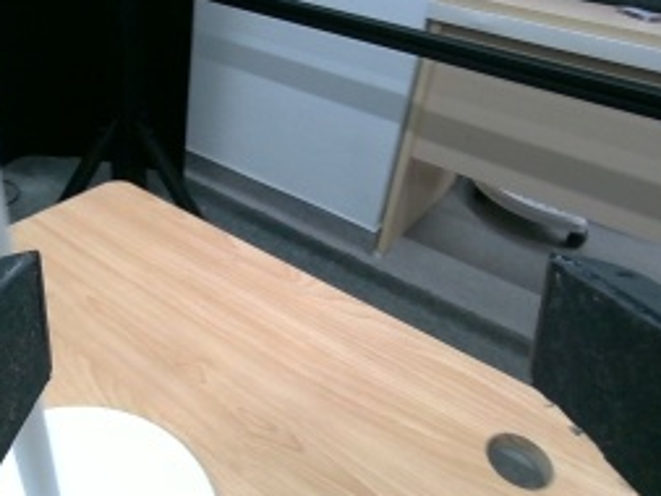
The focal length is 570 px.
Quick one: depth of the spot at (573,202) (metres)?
1.415

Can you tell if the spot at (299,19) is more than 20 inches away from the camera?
yes

